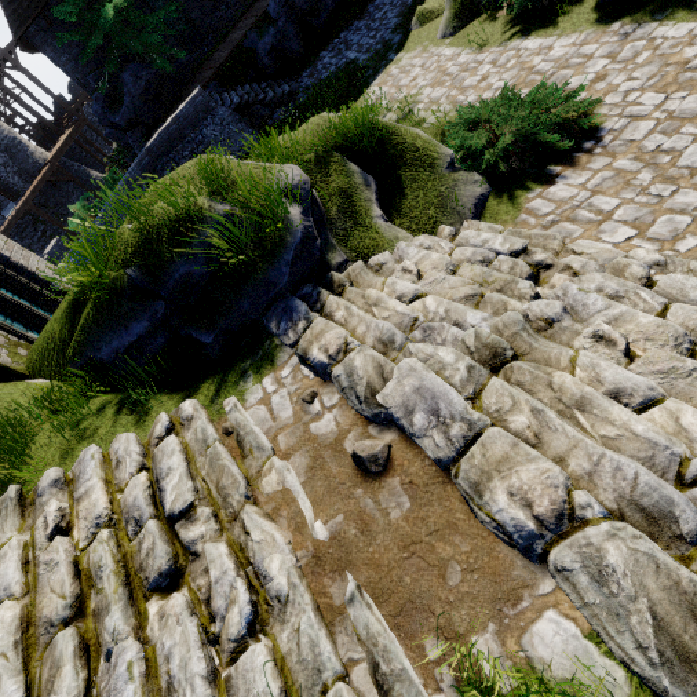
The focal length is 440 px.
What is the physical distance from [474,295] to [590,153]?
337 centimetres

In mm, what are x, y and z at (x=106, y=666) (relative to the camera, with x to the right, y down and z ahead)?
(-1569, 2045, 2811)

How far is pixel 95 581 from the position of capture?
3235 millimetres

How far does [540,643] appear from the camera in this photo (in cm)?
240

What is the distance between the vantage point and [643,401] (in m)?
3.23

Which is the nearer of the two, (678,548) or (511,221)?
(678,548)

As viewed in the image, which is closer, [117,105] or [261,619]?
[261,619]

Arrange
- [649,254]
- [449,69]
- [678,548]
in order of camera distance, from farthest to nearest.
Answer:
[449,69] > [649,254] > [678,548]

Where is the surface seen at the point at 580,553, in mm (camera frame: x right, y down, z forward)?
(1232, 1094, 2511)

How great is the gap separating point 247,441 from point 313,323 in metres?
1.42

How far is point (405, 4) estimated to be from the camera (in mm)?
14496

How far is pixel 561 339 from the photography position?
3.98 meters

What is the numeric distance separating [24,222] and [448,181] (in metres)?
34.9

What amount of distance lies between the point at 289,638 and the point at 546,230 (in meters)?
5.23

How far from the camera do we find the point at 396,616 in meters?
2.75

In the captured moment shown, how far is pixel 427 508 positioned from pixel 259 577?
4.25 ft

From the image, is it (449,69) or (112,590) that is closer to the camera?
(112,590)

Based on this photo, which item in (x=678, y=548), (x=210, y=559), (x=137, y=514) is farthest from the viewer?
(x=137, y=514)

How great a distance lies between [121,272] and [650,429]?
5656mm

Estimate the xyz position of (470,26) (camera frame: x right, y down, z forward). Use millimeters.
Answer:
(2970, -7955, 10851)

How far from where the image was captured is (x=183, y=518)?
11.7 ft

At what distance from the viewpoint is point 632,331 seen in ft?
12.7

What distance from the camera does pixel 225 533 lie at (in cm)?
352
